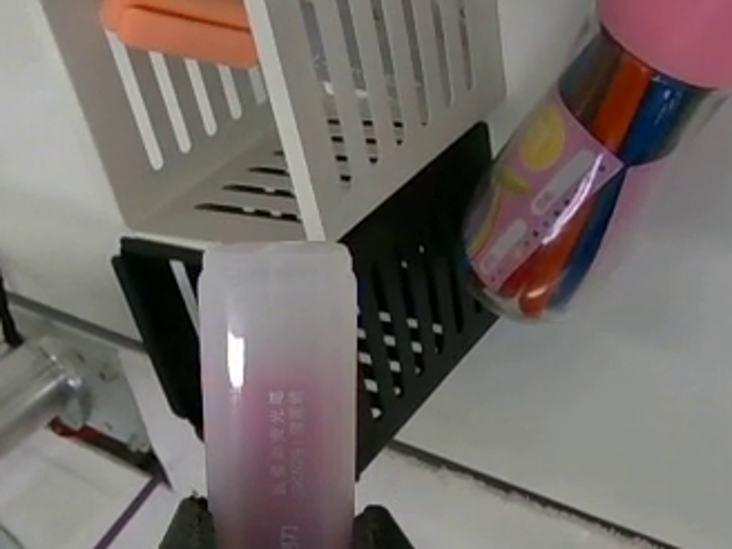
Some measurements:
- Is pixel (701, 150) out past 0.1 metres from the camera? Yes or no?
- Yes.
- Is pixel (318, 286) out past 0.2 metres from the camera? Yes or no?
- No.
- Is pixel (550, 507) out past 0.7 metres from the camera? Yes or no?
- No.
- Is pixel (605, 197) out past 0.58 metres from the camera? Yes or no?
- No.
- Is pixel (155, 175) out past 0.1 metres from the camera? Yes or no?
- Yes.
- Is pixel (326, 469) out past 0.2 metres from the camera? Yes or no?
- No.
